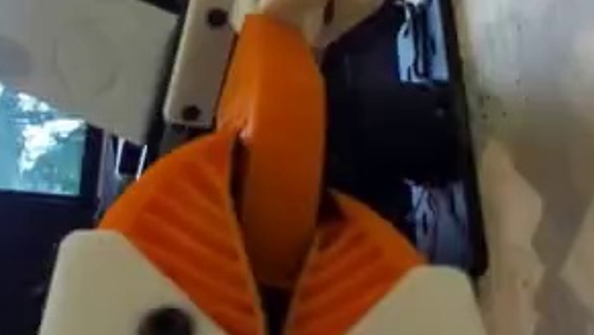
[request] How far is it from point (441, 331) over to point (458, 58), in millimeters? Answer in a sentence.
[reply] In the real scene, point (441, 331) and point (458, 58) are separated by 341 mm, point to point.
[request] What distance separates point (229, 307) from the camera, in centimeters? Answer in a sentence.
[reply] Seen from the camera, point (229, 307) lies at a depth of 15.2 cm.
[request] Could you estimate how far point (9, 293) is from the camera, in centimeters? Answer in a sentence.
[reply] The estimated depth of point (9, 293) from the camera is 163.9 cm.
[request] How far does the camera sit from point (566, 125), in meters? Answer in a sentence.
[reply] In this image, the depth of point (566, 125) is roughly 0.359 m.
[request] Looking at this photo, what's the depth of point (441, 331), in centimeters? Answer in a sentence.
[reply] Measured from the camera, point (441, 331) is 15.5 cm away.
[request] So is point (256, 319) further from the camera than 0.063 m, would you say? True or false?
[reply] True
